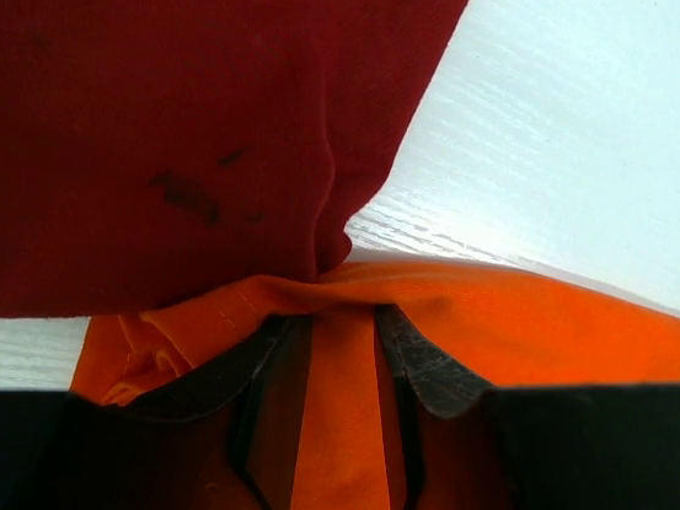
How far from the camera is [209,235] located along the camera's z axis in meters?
0.129

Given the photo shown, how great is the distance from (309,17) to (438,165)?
6.2cm

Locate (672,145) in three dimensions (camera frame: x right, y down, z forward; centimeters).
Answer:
(13.2, -4.4, 18.5)

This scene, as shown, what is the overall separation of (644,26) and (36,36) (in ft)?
0.634

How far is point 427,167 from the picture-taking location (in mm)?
155

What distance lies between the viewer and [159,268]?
126 mm

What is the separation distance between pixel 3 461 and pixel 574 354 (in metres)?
0.190

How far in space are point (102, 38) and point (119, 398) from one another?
9.0 centimetres

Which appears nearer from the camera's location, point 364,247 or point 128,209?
point 128,209

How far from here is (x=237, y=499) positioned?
2.75 inches

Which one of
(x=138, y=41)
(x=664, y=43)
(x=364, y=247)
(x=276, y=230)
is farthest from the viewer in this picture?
(x=664, y=43)

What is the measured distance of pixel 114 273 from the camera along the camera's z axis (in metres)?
0.122

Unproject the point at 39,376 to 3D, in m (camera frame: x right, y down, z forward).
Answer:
(-0.082, 0.033, 0.133)

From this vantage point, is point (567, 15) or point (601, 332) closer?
point (567, 15)

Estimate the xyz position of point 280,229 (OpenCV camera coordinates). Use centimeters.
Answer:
(-1.6, -0.7, 13.2)

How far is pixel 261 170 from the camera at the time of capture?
0.128 metres

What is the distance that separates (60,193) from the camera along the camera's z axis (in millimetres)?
116

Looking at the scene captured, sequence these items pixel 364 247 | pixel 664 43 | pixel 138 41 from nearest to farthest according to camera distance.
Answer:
1. pixel 138 41
2. pixel 364 247
3. pixel 664 43

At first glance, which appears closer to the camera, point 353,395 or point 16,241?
point 16,241

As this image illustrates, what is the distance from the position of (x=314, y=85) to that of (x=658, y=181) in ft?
0.485

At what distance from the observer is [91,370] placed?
13.1 centimetres

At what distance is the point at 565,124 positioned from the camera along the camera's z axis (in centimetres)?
16.8

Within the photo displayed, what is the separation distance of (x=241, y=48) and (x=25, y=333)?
3.70 inches
